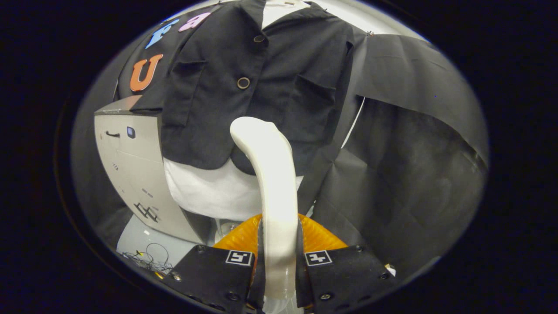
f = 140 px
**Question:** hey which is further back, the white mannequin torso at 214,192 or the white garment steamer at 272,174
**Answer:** white mannequin torso

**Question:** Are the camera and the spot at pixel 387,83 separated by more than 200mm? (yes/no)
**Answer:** yes

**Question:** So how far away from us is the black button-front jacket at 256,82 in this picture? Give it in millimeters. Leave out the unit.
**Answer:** 216

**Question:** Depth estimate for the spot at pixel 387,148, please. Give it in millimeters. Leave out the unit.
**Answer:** 564

